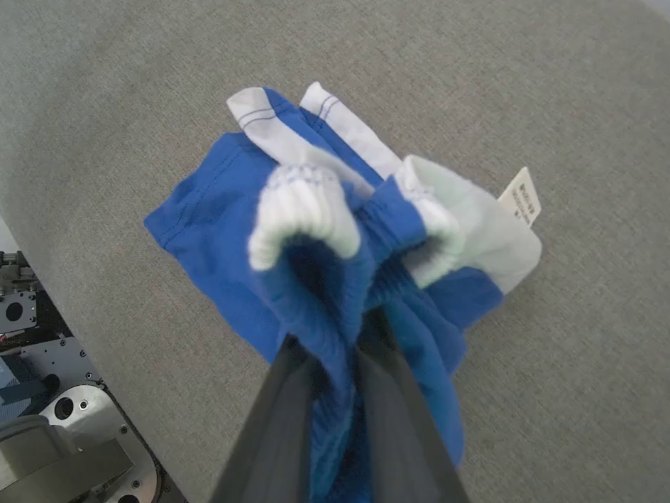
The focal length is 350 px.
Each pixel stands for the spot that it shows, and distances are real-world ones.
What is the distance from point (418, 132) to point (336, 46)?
8.7 centimetres

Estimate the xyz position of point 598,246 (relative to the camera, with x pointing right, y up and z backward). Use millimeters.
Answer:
(159, 3, -205)

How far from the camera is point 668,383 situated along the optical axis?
18.7cm

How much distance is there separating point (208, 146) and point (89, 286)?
133 mm

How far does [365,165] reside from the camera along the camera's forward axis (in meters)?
0.22

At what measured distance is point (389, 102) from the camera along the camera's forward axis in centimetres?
23.2

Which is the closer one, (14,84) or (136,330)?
(136,330)

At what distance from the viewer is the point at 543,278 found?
202 millimetres

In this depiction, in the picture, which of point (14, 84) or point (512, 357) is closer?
point (512, 357)

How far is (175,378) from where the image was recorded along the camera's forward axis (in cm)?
22.6

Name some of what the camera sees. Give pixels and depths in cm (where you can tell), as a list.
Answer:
- label [520, 197]: 21.1 cm
- gathered waistband [304, 215]

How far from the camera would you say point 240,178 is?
201mm

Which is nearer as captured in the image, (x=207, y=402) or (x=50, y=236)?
(x=207, y=402)

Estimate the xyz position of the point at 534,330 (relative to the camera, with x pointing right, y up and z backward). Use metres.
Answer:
(0.114, -0.045, -0.197)

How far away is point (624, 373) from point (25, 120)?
0.45 m

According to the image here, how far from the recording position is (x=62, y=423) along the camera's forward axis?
1.400 ft

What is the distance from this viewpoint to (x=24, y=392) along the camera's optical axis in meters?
0.41

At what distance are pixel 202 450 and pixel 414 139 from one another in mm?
238
